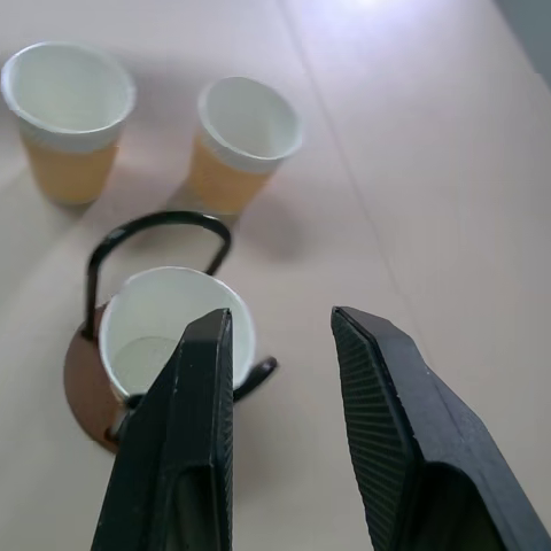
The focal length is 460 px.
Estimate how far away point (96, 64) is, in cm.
29.3
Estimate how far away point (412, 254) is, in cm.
41.6
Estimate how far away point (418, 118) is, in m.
0.510
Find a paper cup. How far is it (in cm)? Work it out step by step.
Pixel: (70, 94)
Edges: (22, 138), (134, 95)
Size in pixels = √((134 - 22)² + (138 - 95)²) = 120 px
True size ≈ 7.2 cm
Distance from the camera = focal length × true size / size in pixels = 460 × 7.2 / 120 = 27.6 cm
